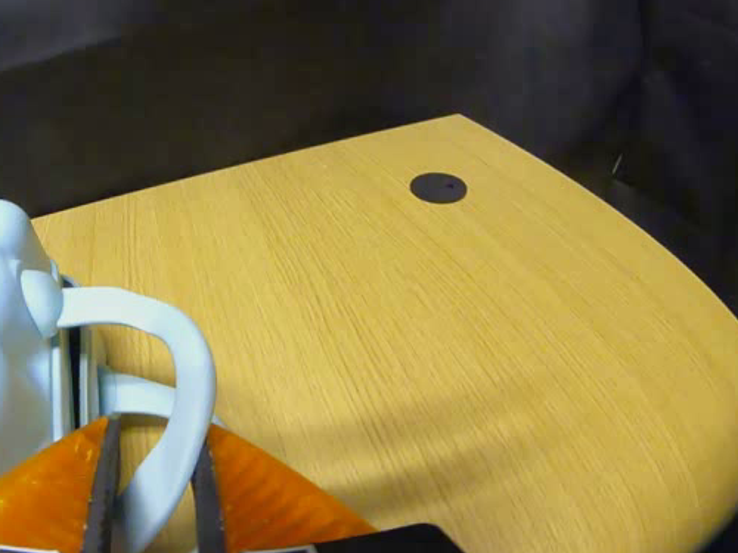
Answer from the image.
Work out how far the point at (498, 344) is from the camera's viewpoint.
300 millimetres.
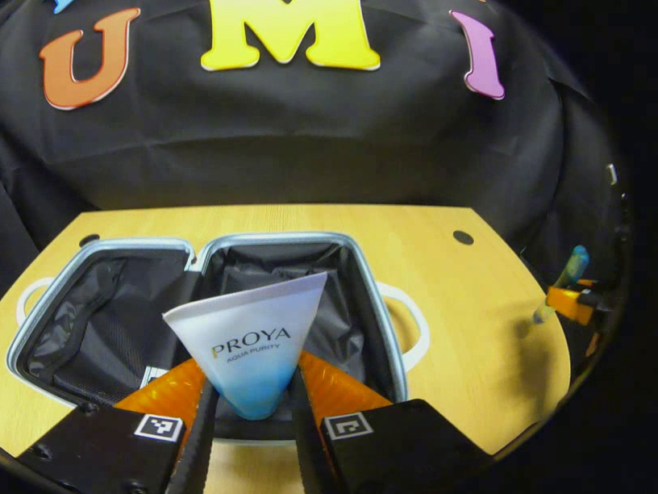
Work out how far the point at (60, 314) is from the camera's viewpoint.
183 millimetres.
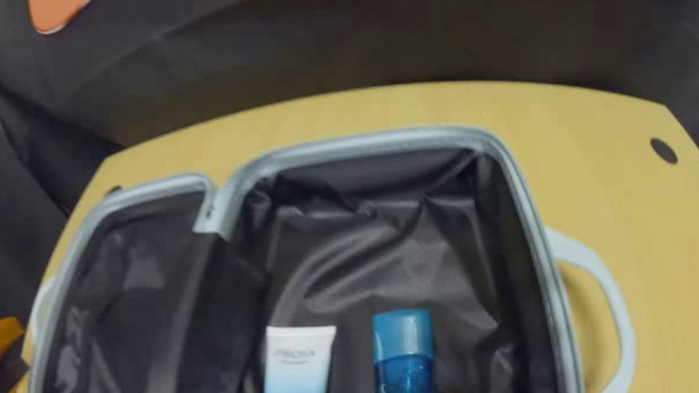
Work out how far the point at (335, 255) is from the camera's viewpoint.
322 millimetres.
